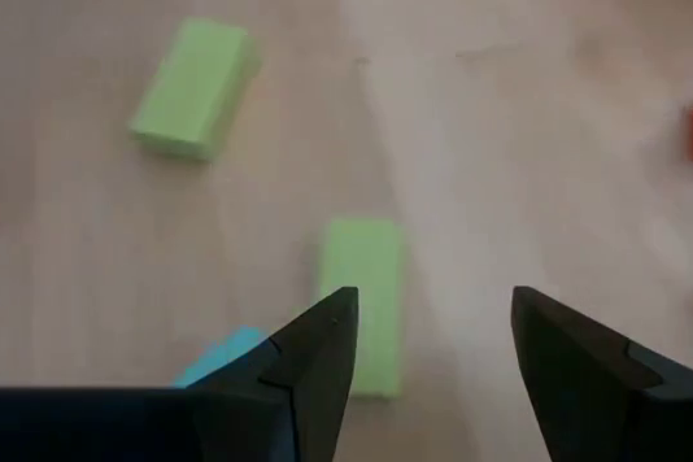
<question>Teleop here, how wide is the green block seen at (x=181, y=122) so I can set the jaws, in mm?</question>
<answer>Close to 34 mm.</answer>
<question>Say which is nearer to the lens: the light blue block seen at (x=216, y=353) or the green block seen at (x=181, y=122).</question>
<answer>The light blue block, I think.</answer>
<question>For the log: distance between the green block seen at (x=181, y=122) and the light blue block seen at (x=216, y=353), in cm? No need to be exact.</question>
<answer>I'd say 9 cm.</answer>
